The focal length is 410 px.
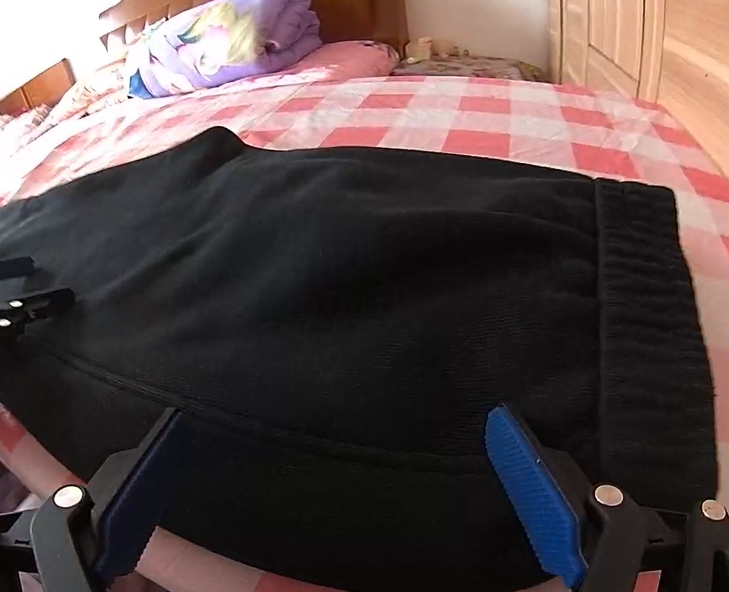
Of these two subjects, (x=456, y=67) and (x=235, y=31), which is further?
(x=456, y=67)

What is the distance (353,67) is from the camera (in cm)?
119.7

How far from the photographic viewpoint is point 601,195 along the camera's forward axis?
17.2 cm

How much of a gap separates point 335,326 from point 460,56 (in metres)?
1.780

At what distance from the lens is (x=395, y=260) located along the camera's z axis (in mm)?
183

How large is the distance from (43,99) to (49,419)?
146.25 inches

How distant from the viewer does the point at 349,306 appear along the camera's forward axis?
0.181 m

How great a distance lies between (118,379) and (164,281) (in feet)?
0.250

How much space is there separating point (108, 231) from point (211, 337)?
19.7 centimetres

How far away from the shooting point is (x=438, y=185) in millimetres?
222

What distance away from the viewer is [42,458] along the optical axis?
0.152m

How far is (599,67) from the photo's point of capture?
701 mm

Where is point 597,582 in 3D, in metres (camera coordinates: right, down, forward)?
(0.038, 0.045, 0.045)

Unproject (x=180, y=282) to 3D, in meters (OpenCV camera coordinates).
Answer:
(-0.110, -0.008, 0.227)

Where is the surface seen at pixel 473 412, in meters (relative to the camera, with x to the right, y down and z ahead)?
(0.038, 0.040, 0.135)

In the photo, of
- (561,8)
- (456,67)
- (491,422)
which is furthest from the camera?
(456,67)

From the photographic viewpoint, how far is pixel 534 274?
6.30 inches

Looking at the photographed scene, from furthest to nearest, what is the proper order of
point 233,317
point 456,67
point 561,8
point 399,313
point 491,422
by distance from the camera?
point 456,67
point 561,8
point 233,317
point 399,313
point 491,422

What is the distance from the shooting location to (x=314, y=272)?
0.653ft

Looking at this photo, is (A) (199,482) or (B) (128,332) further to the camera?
(B) (128,332)

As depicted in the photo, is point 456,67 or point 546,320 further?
point 456,67

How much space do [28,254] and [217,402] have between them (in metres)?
0.322

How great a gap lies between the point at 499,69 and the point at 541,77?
238 mm
